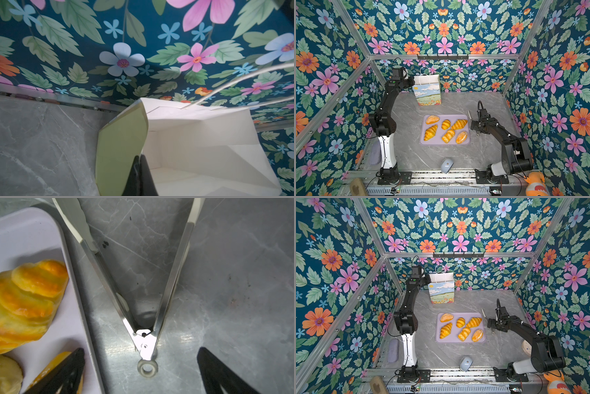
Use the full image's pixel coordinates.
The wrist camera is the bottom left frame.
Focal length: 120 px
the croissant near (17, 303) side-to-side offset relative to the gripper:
left: 11.7 cm
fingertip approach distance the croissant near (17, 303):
3.2 cm
